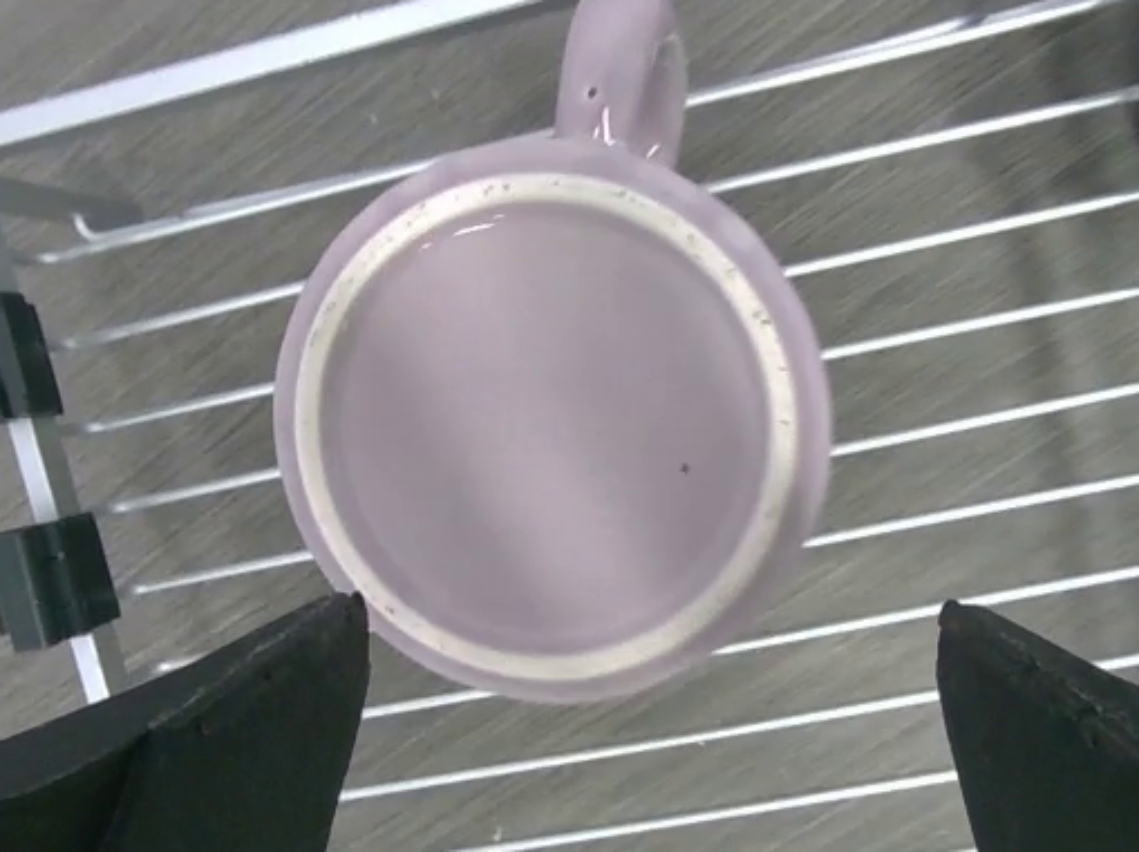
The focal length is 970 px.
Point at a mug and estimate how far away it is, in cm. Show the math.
Position in the image: (551, 399)
Endpoints: (436, 161), (665, 676)
Span in the image = sqrt((665 - 436)^2 + (676 - 161)^2) = 564 px
Actual span ≈ 9.8 cm
Distance = focal length * actual span / span in the image = 970 * 9.8 / 564 = 16.9 cm
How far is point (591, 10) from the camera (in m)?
0.18
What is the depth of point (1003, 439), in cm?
29.2
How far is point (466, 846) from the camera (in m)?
0.33
